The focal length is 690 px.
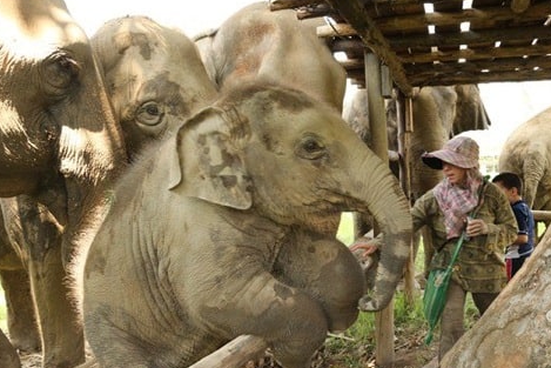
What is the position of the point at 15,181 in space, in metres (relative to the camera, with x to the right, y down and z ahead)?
(-1.09, -0.01, 2.92)

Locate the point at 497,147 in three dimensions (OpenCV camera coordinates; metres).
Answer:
(10.23, -1.67, 31.90)

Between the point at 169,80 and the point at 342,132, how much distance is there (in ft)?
4.27

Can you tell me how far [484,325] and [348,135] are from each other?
2.86 ft

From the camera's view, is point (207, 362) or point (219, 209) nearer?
point (207, 362)

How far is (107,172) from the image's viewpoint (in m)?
2.83

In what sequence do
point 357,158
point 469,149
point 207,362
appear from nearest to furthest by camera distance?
point 207,362 < point 357,158 < point 469,149

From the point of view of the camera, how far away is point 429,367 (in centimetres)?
412

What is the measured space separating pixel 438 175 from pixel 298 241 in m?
4.27

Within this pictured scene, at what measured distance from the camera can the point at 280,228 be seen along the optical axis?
2.70 metres

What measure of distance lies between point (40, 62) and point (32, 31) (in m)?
0.13

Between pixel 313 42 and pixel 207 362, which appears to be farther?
pixel 313 42

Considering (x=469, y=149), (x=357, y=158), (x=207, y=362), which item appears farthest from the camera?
(x=469, y=149)

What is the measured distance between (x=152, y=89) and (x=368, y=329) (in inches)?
95.1

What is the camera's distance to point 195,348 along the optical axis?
9.19 ft

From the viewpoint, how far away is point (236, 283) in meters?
2.48

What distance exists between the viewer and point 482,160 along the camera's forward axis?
20756 millimetres

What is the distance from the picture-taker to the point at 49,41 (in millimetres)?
2753

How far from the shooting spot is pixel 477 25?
11.7 ft

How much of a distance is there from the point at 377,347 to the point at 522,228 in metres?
1.20

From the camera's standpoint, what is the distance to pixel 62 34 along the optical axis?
9.18ft

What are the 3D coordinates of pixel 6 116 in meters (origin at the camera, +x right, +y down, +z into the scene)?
(-1.07, -0.27, 2.76)

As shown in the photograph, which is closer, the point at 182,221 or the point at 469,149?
the point at 182,221
